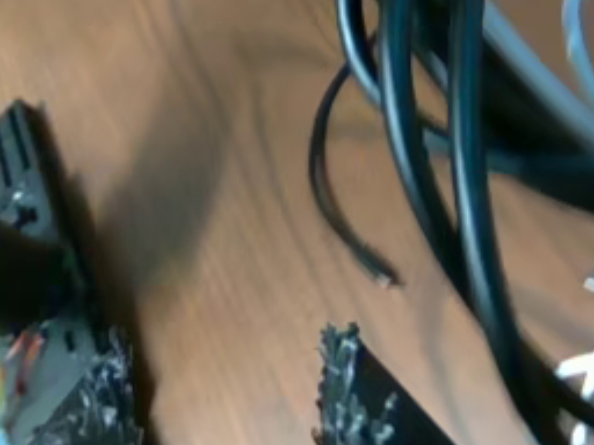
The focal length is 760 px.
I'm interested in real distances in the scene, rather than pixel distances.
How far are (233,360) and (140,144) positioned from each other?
18.4cm

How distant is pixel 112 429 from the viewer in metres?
0.088

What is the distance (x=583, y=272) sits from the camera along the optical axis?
0.322 meters

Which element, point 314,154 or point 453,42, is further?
point 314,154

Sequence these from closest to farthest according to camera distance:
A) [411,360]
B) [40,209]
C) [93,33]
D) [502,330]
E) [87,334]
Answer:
[502,330]
[411,360]
[87,334]
[40,209]
[93,33]

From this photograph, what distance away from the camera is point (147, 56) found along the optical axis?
550mm

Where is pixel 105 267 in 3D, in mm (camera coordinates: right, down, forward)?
(-122, 28, 471)

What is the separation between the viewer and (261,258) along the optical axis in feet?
1.345

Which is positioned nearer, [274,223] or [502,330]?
[502,330]

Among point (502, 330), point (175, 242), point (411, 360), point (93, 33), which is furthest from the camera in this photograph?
point (93, 33)

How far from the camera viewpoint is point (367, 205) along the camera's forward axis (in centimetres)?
38.9

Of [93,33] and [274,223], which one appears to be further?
[93,33]

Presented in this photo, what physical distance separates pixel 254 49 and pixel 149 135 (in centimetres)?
9.3

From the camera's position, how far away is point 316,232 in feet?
1.308

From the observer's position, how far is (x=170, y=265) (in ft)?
1.452

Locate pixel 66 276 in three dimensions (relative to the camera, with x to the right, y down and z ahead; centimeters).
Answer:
(-13.9, 3.3, 44.4)

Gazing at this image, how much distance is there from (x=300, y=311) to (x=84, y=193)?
210mm

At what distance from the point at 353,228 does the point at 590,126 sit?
0.891 feet

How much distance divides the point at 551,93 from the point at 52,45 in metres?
0.593

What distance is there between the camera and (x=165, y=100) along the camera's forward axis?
0.515 m

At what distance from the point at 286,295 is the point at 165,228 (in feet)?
0.347

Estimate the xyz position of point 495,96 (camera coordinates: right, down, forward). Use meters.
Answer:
(0.029, -0.019, 0.116)

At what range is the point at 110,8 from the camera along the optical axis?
60.9 cm
